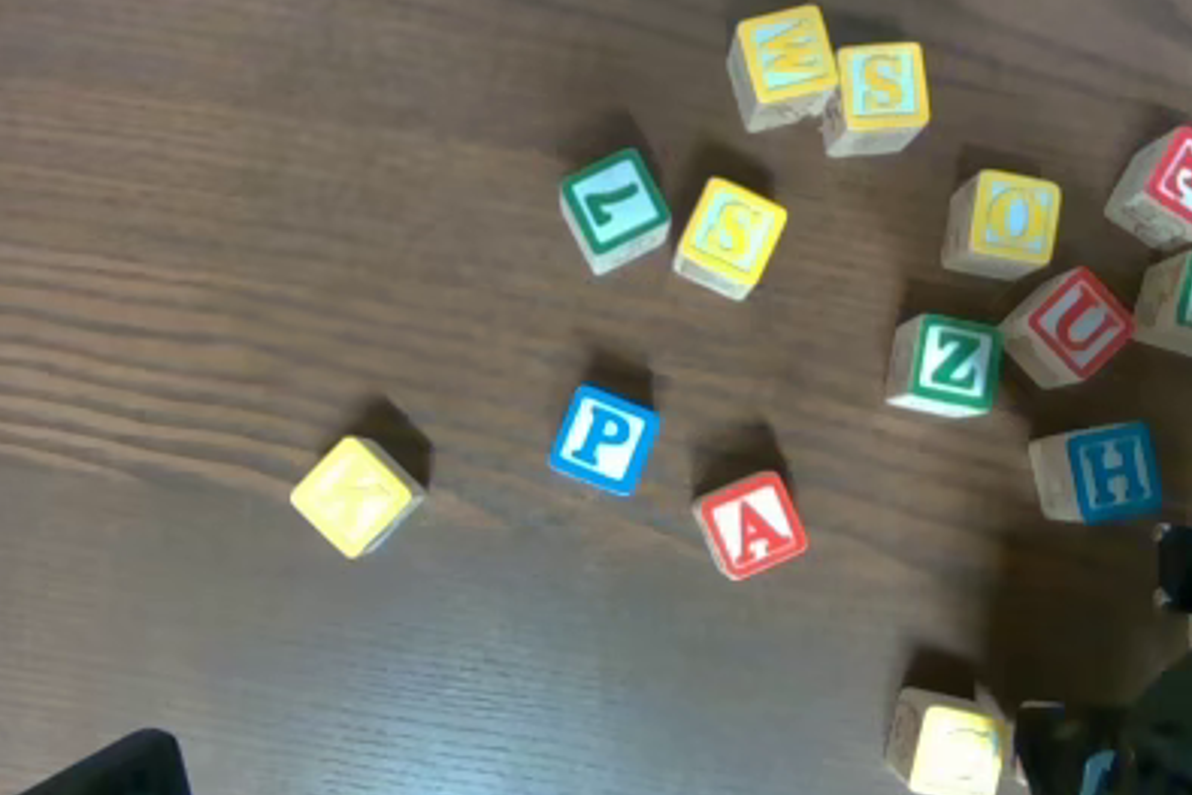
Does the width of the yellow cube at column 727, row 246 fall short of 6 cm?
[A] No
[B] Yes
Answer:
[B]
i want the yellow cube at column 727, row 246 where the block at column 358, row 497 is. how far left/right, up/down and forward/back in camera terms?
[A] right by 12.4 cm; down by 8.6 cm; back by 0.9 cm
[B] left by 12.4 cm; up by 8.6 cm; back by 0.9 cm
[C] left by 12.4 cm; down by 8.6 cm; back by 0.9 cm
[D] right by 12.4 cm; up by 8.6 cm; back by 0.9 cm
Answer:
[C]
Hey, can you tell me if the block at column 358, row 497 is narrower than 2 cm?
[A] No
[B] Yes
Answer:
[A]
